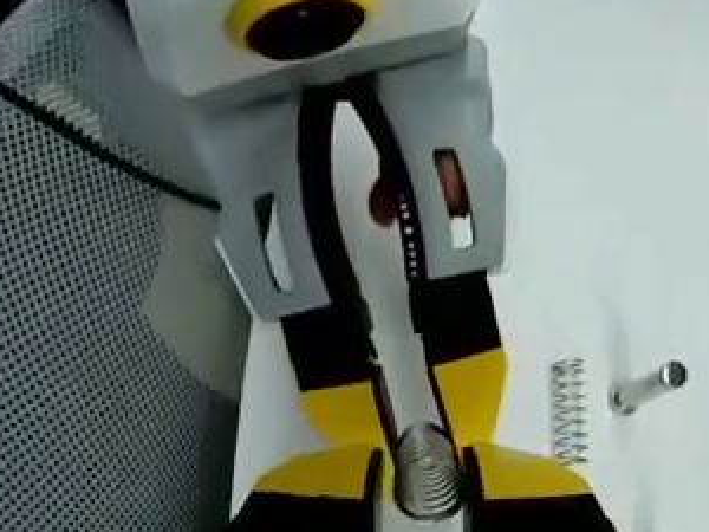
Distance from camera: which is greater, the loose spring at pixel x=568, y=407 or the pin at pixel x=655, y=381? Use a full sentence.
Comparing the loose spring at pixel x=568, y=407 with the pin at pixel x=655, y=381, the object at greater depth is the loose spring.
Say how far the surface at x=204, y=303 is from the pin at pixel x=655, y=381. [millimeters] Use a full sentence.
The distance separating the surface at x=204, y=303 and the pin at pixel x=655, y=381 is roughly 226 millimeters.
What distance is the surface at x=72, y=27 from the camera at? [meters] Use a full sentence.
From the viewpoint of this photo, the surface at x=72, y=27 is 0.173 meters away.
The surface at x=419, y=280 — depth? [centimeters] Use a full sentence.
The surface at x=419, y=280 has a depth from the camera of 13.6 centimeters.
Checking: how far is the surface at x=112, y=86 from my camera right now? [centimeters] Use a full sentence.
Relative to the camera, the surface at x=112, y=86 sits at a depth of 20.1 centimeters.
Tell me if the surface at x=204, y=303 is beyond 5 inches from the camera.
yes
